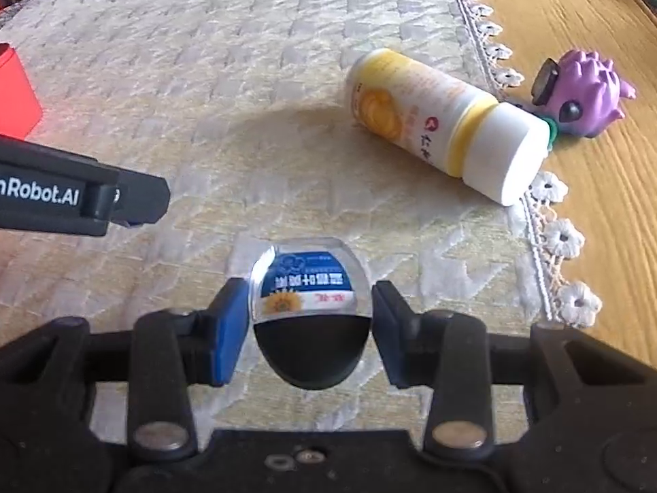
<question>Which border of the frame, left or right, lies furthest from the purple toy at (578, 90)?</question>
<answer>left</answer>
<question>Which side edge of the image, left or right, would the purple toy reach if pushed sideways along the longest route out?</question>
<answer>left</answer>
